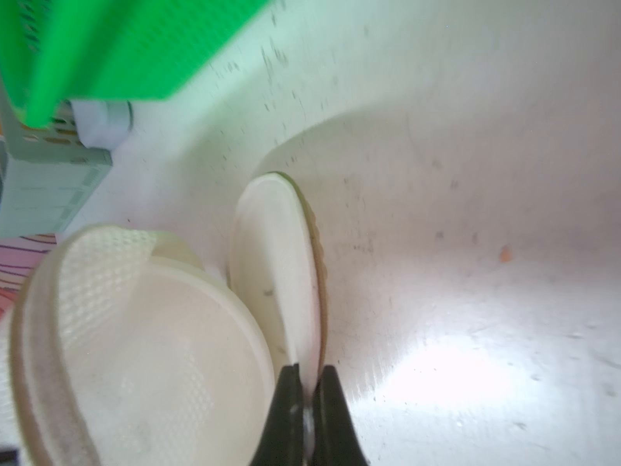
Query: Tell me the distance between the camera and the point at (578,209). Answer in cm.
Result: Approx. 9.7 cm.
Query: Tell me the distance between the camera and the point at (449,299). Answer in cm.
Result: Approx. 12.7 cm.
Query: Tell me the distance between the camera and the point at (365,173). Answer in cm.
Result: Approx. 14.4 cm.
